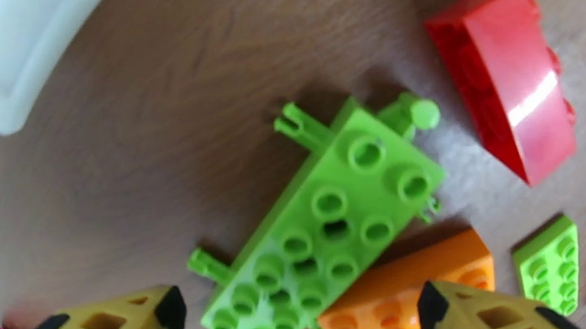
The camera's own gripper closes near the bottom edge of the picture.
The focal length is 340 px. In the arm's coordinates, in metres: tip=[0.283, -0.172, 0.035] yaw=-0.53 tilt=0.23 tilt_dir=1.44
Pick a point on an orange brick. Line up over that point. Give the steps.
Orange brick: pixel (372, 322)
Where the gripper would land: (302, 293)
Gap right in the image ≈ 0.023 m
Gap up in the image ≈ -0.016 m
Image right, in the arm's axes = (cos(yaw), sin(yaw)) = (cos(-0.53), sin(-0.53)) = (0.863, -0.506)
Image up, in the arm's axes = (-sin(yaw), cos(yaw)) = (0.506, 0.863)
Move = gap right · image right + gap up · image up = 0.023 · (0.863, -0.506) + (-0.016) · (0.506, 0.863) = (0.012, -0.025) m
New position = tip + move = (0.283, -0.172) + (0.012, -0.025) = (0.295, -0.197) m
Distance to move = √(0.012² + (-0.025)²) = 0.028 m
Lined up before moving (within 0.02 m)? 0.028 ≥ 0.02, so no
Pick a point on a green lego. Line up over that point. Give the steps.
Green lego: pixel (363, 183)
Where the gripper would land: (302, 293)
Gap right in the image ≈ 0.014 m
Gap up in the image ≈ 0.037 m
Image right, in the arm's axes = (cos(yaw), sin(yaw)) = (cos(-0.53), sin(-0.53)) = (0.863, -0.506)
Image up, in the arm's axes = (-sin(yaw), cos(yaw)) = (0.506, 0.863)
Move = gap right · image right + gap up · image up = 0.014 · (0.863, -0.506) + 0.037 · (0.506, 0.863) = (0.031, 0.025) m
New position = tip + move = (0.283, -0.172) + (0.031, 0.025) = (0.314, -0.147) m
Distance to move = √(0.031² + 0.025²) = 0.040 m
Lined up before moving (within 0.02 m)? 0.040 ≥ 0.02, so no
